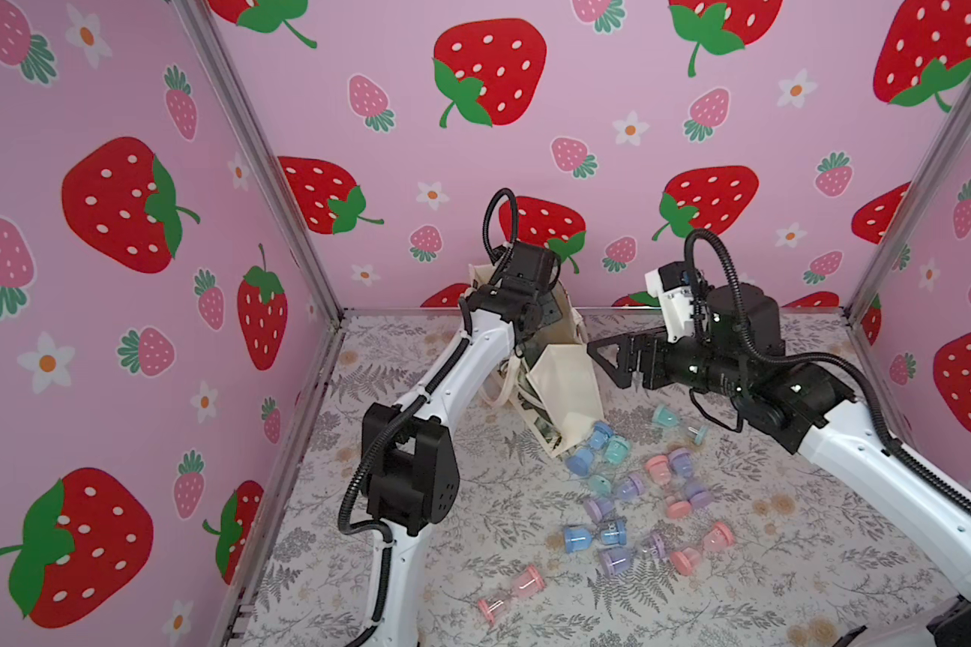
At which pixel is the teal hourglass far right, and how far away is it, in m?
(699, 437), 0.996 m
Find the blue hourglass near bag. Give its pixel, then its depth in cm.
(600, 433), 101.0 cm
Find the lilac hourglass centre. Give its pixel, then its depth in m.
(615, 561), 0.847 m
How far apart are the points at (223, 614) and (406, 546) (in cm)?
50.3
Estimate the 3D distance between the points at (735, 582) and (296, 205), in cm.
103.6
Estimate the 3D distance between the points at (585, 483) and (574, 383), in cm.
17.8
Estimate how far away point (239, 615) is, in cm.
85.5
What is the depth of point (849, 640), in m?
0.675
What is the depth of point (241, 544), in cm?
93.4
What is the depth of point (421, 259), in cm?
116.8
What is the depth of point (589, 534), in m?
0.895
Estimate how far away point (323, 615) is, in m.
0.833
